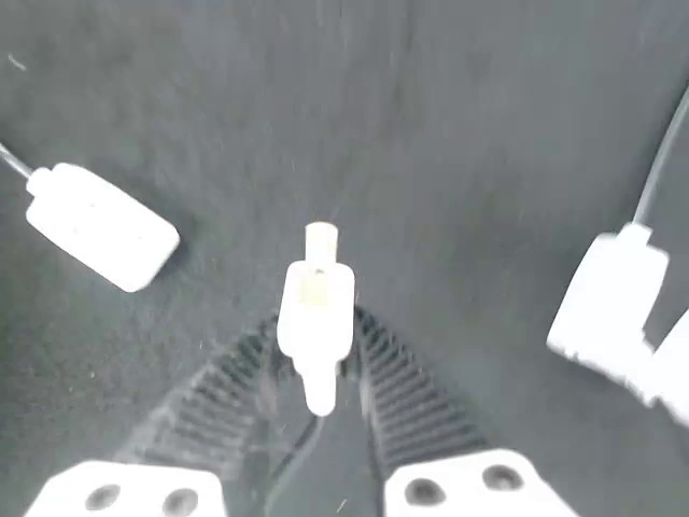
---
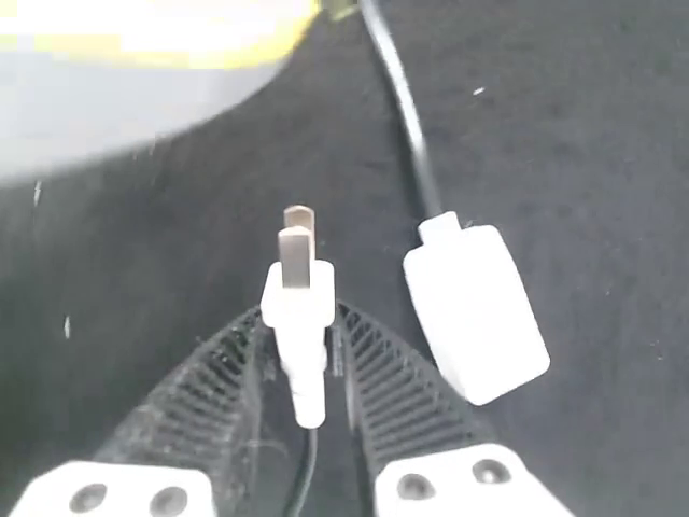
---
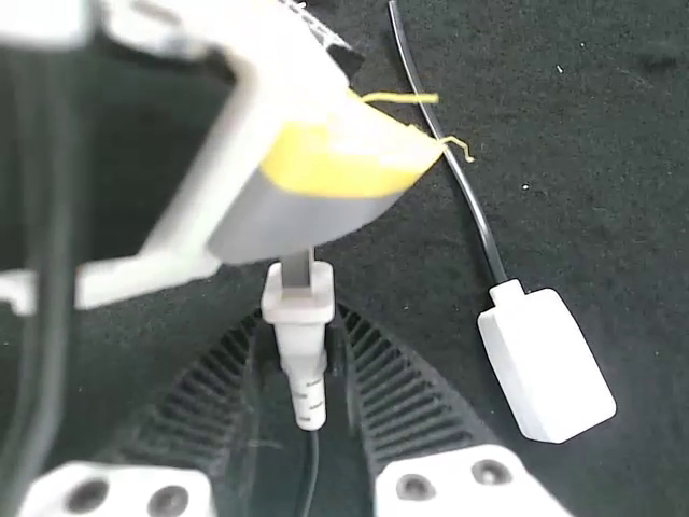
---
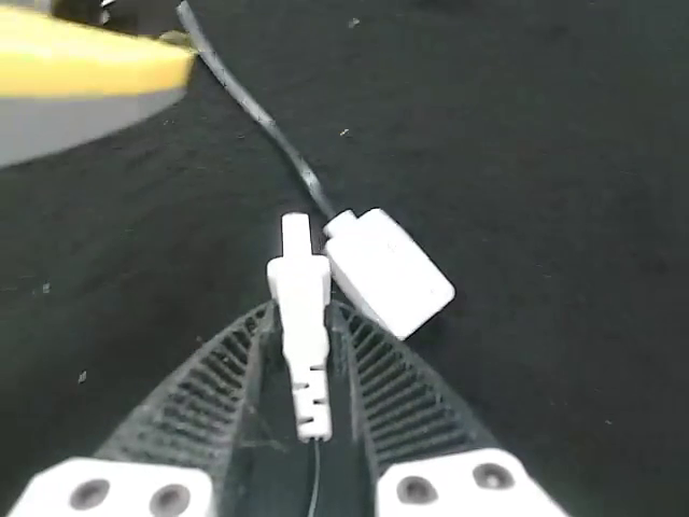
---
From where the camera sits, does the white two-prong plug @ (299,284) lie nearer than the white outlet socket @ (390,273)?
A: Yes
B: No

A

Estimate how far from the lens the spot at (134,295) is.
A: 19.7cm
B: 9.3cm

A

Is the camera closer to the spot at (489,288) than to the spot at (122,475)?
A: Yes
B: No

B

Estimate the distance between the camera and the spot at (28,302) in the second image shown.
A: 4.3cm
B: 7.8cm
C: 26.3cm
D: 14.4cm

D

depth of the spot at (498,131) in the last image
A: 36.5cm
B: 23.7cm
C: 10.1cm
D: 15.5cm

B

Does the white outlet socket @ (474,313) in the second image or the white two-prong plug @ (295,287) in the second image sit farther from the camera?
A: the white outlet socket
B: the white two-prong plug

A

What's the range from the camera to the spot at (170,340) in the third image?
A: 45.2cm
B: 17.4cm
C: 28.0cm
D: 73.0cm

B

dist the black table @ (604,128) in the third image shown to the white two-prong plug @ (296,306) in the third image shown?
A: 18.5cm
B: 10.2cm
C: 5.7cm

A

